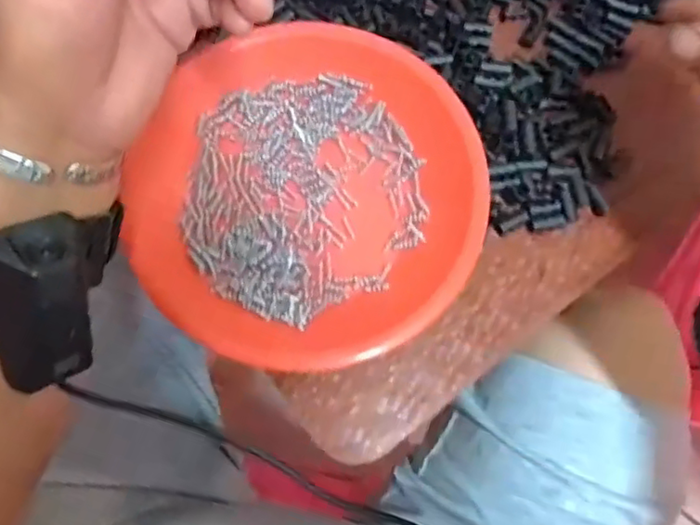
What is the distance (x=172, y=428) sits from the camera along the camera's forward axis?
0.417 m

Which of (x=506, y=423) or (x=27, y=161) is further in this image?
(x=506, y=423)

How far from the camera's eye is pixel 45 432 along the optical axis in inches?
11.07

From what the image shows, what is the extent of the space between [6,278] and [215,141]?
18.9 cm

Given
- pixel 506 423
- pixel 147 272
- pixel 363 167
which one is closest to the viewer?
pixel 147 272

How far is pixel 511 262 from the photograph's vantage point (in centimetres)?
35.1

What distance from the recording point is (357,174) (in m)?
0.355

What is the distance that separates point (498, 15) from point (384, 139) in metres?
0.112

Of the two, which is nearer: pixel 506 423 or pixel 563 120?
pixel 563 120

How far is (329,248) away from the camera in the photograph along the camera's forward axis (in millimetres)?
344

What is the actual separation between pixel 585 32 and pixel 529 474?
0.883 ft

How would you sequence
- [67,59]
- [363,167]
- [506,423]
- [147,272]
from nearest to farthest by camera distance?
[67,59] < [147,272] < [363,167] < [506,423]

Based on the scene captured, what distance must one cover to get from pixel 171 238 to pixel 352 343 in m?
0.117

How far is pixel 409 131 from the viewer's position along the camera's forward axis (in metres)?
0.357

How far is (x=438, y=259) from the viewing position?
0.332m

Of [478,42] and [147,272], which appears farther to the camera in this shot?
[478,42]

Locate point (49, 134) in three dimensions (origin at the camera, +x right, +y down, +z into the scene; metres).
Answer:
(-0.103, -0.044, 0.200)

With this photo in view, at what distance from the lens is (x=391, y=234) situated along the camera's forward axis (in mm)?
348

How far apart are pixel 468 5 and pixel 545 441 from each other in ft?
0.895

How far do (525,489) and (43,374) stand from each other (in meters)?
0.288

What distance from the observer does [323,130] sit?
358 millimetres

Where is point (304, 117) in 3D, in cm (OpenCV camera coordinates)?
(-2.7, -8.6, 35.8)

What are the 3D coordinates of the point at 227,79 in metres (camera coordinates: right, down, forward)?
(-0.072, -0.108, 0.352)
